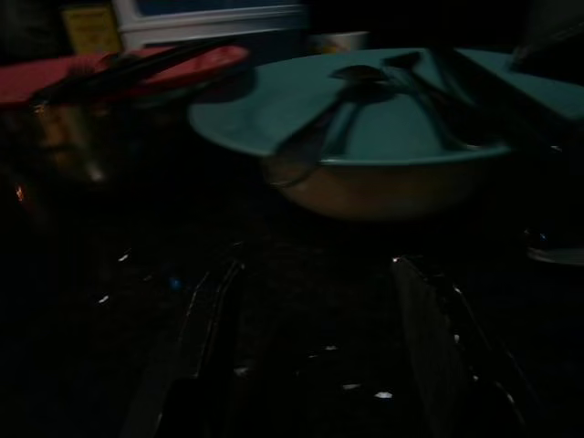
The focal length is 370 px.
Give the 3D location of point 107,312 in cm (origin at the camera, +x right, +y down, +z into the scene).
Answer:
(-7.9, 4.0, 15.6)

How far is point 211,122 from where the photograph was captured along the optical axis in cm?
20.4

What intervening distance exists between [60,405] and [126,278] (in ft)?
0.214

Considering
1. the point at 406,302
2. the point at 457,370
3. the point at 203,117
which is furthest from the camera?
the point at 203,117

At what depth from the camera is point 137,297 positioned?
0.162 meters

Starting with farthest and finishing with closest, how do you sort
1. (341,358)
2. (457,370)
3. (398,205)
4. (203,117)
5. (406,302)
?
(203,117) → (398,205) → (341,358) → (406,302) → (457,370)

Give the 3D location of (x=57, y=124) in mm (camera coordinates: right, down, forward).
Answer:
(-124, -48, 193)

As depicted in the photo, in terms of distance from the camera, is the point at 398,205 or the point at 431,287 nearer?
the point at 431,287

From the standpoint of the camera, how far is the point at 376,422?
0.106 metres

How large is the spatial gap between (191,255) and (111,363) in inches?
2.61

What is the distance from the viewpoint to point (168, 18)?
409 millimetres

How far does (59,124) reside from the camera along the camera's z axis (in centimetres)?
19.4

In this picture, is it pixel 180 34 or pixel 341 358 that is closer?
pixel 341 358

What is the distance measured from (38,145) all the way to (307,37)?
370mm

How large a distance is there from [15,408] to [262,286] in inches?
3.66

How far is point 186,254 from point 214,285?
0.115m

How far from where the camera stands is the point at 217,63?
0.236 meters

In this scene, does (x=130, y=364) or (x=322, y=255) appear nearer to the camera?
(x=130, y=364)

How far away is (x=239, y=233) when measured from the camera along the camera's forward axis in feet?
0.661

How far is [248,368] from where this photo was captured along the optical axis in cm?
10.9

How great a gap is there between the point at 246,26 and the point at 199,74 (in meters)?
0.229

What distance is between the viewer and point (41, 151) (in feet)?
0.675

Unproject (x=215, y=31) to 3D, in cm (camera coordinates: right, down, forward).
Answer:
(-8.7, -20.5, 40.9)
